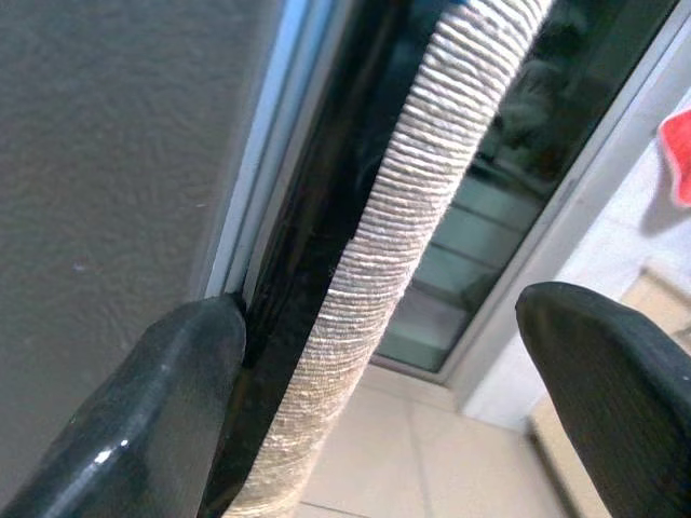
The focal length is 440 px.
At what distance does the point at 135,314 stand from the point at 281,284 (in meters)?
0.038

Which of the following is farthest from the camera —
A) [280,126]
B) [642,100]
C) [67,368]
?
[642,100]

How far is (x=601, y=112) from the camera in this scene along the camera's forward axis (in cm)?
103.5

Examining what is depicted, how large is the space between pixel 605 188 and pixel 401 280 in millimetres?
1112

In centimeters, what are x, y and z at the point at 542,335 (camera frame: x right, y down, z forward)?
(4.1, 1.6, 9.2)

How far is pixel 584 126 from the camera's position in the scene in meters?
1.066

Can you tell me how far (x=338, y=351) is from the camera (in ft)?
0.336

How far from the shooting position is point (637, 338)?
68mm

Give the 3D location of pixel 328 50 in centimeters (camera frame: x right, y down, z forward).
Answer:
(-0.3, -3.6, 7.4)

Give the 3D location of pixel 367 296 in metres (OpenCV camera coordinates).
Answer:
(0.004, 0.008, 0.096)

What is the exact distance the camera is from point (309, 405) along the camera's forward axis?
109 mm

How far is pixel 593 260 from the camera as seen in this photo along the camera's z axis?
3.478ft

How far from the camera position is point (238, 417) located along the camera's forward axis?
0.103 m

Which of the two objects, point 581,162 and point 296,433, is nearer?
point 296,433

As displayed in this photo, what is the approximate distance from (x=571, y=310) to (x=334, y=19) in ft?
0.220

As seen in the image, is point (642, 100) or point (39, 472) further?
point (642, 100)

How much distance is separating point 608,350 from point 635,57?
121.1cm

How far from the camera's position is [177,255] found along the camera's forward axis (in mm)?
101

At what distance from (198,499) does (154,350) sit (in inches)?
1.20

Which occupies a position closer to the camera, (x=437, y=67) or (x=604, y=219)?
(x=437, y=67)

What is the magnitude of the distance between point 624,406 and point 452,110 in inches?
2.17

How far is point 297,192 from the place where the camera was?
8.3cm

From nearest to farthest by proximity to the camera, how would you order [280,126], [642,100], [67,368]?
[280,126] → [67,368] → [642,100]
